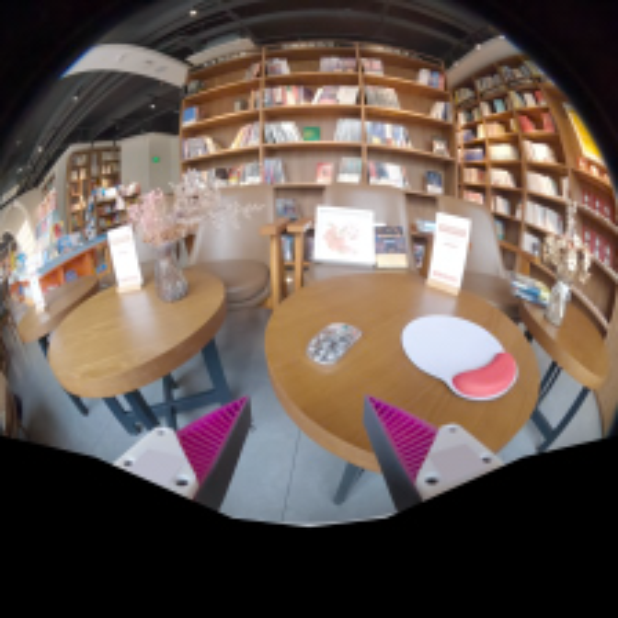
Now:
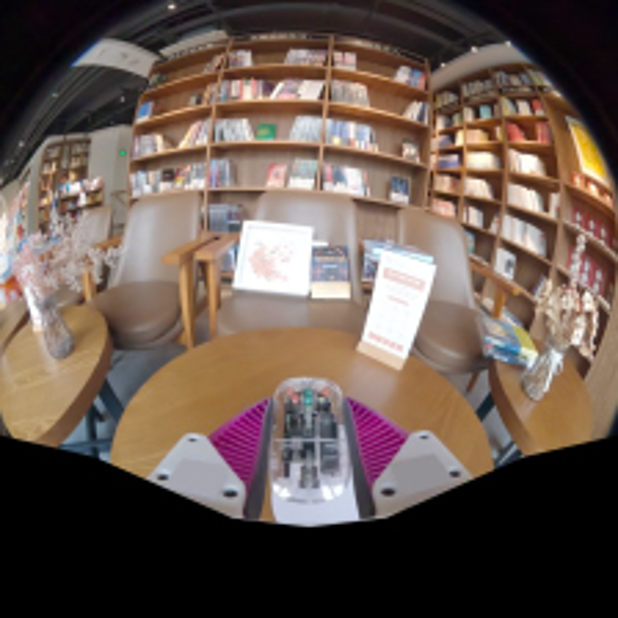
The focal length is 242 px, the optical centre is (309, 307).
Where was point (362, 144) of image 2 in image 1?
[398, 143]
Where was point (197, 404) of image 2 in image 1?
[330, 308]
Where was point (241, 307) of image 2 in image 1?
[321, 273]
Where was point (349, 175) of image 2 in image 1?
[390, 170]
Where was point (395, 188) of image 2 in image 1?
[430, 181]
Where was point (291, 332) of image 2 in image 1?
[377, 275]
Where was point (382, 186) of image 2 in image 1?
[418, 179]
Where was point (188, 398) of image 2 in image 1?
[322, 306]
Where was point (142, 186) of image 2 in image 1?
[196, 184]
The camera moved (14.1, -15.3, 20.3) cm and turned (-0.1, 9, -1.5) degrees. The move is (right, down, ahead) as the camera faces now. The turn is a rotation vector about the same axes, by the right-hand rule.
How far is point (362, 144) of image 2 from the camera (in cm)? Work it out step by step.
Same point in image 1: (398, 143)
Lens distortion: too large to triangulate
Estimated depth ≈ 150.5 cm
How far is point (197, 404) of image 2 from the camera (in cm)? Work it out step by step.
Same point in image 1: (330, 308)
Lens distortion: too large to triangulate
Estimated depth ≈ 33.3 cm
